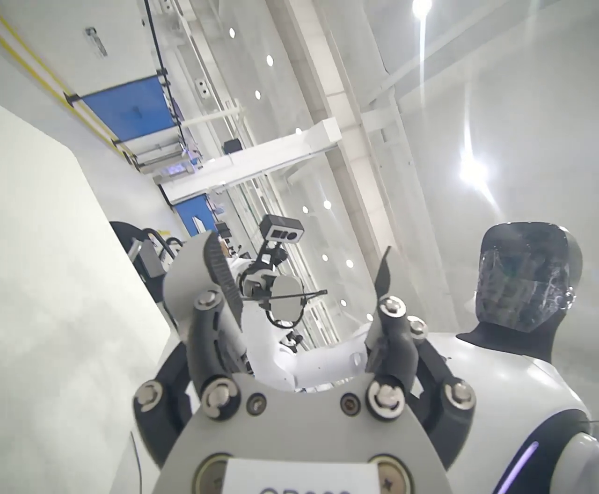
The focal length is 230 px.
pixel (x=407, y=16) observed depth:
295.8 cm
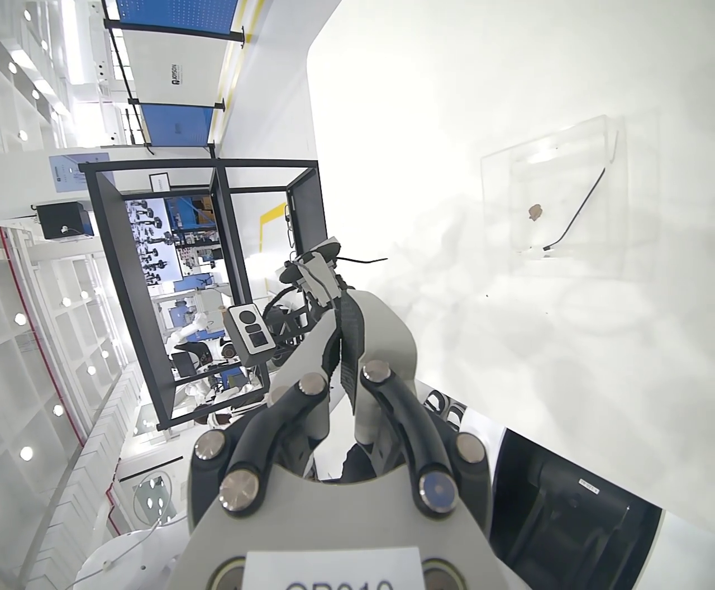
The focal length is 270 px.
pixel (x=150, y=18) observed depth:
152.7 cm
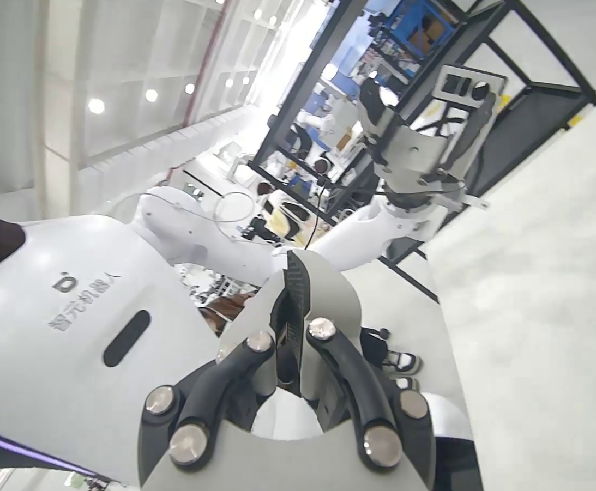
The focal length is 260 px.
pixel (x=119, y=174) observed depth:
331.2 cm
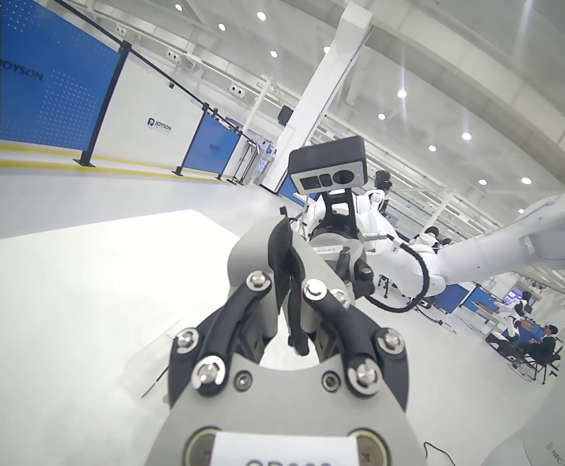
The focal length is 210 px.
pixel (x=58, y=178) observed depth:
159.8 cm
